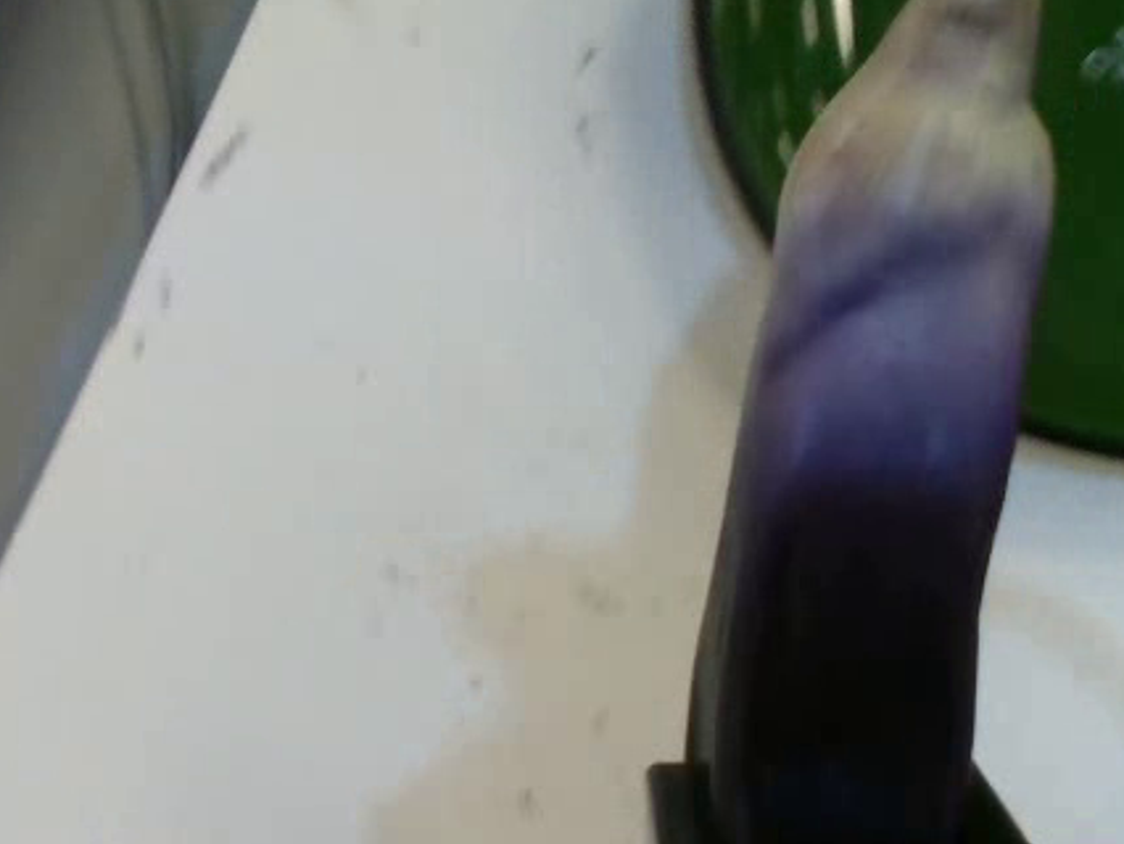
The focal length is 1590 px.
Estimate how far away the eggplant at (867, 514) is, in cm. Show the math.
Physical size ≈ 2.7 cm
Edges: (726, 502), (996, 526)
Apparent size = √((996 - 726)² + (526 - 502)²) = 271 px
Depth = focal length · physical size / apparent size = 1590 · 2.7 / 271 = 15.8 cm
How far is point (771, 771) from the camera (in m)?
0.162
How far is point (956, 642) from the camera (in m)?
0.157
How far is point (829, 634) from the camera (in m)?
0.158
